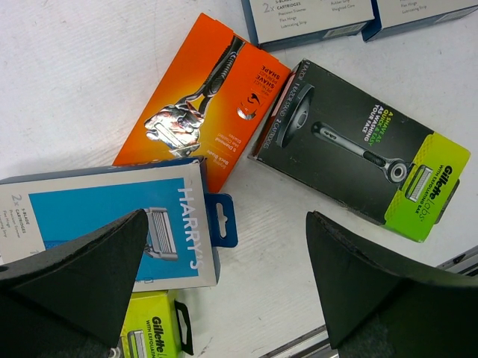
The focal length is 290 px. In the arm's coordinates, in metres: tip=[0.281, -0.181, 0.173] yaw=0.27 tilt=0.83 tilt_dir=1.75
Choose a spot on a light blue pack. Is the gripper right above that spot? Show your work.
Light blue pack: pixel (45, 208)
Going straight down, the gripper lands at: (222, 195)
Error right in the picture ≈ -0.149 m
Error up in the picture ≈ -0.011 m
Picture right, in the arm's axes = (cos(yaw), sin(yaw)) = (cos(0.27), sin(0.27)) = (0.964, 0.267)
Picture up, in the arm's axes = (-sin(yaw), cos(yaw)) = (-0.267, 0.964)
Move = error right × picture right + error up × picture up = -0.149 × (0.964, 0.267) + (-0.011) × (-0.267, 0.964) = (-0.141, -0.050) m
Target = tip + move = (0.281, -0.181) + (-0.141, -0.050) = (0.140, -0.231) m
Distance to move = √((-0.141)² + (-0.050)²) = 0.150 m
Lined up (within 0.02 m)? 0.150 ≥ 0.02, so no
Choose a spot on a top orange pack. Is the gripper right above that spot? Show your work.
Top orange pack: pixel (221, 83)
Going straight down, the gripper lands at: (222, 195)
Error right in the picture ≈ 0.000 m
Error up in the picture ≈ 0.102 m
Picture right, in the arm's axes = (cos(yaw), sin(yaw)) = (cos(0.27), sin(0.27)) = (0.964, 0.267)
Picture up, in the arm's axes = (-sin(yaw), cos(yaw)) = (-0.267, 0.964)
Move = error right × picture right + error up × picture up = 0.000 × (0.964, 0.267) + 0.102 × (-0.267, 0.964) = (-0.027, 0.098) m
Target = tip + move = (0.281, -0.181) + (-0.027, 0.098) = (0.254, -0.083) m
Distance to move = √((-0.027)² + 0.098²) = 0.102 m
Lined up (within 0.02 m)? 0.102 ≥ 0.02, so no
